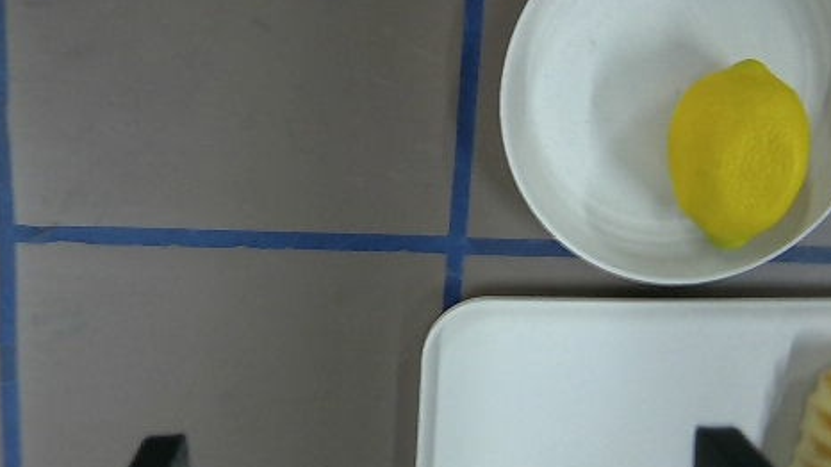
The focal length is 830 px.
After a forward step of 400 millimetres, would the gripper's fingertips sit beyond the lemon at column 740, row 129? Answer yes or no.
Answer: Yes
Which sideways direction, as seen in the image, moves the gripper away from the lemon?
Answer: left
